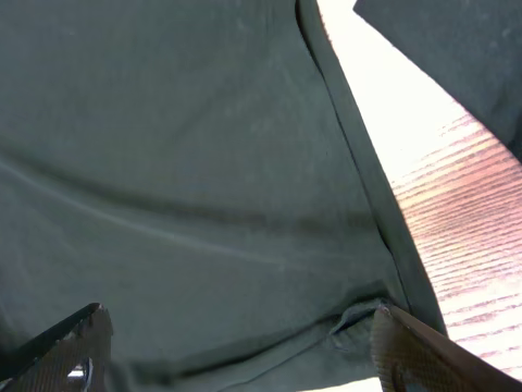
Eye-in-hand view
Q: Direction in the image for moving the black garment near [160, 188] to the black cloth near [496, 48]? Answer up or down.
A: up
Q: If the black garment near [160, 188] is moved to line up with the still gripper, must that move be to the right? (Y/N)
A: Y
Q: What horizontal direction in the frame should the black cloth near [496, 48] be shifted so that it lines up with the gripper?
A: left
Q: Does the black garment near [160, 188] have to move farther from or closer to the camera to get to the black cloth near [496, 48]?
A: closer
